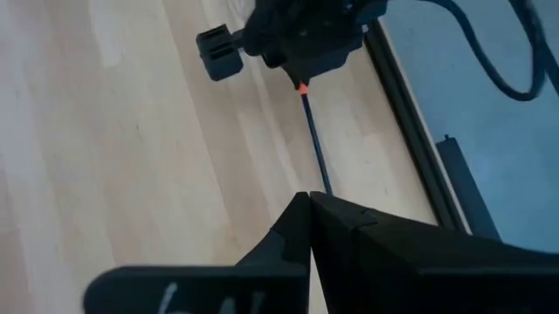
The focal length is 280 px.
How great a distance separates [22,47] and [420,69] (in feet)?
4.604

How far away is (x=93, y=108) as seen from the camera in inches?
13.79

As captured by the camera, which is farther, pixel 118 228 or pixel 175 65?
pixel 175 65

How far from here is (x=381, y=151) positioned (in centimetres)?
35.9

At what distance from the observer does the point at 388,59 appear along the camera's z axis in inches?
14.16

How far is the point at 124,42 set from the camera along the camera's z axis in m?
0.364

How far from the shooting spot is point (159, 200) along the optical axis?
339 mm

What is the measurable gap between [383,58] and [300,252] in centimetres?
36.1

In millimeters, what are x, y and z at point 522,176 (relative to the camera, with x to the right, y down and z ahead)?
(1107, 86, 1265)

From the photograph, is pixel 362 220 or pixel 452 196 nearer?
pixel 362 220

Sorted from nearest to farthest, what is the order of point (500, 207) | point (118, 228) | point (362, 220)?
point (362, 220)
point (118, 228)
point (500, 207)

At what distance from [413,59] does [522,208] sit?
0.819 m

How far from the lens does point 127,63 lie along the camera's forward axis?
0.360 metres

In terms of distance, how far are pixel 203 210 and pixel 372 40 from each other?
0.303m

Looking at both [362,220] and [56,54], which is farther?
[56,54]

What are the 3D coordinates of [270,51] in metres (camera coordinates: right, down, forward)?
(-0.006, -0.101, 0.269)

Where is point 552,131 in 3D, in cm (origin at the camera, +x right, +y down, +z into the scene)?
(127.5, -12.1, 130.2)

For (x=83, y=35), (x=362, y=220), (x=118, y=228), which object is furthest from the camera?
(x=83, y=35)

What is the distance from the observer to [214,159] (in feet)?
1.144

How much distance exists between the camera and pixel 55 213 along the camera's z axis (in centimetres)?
33.1

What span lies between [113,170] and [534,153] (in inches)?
65.59

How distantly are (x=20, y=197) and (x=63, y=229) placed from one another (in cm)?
6.4

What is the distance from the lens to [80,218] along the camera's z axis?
331 millimetres
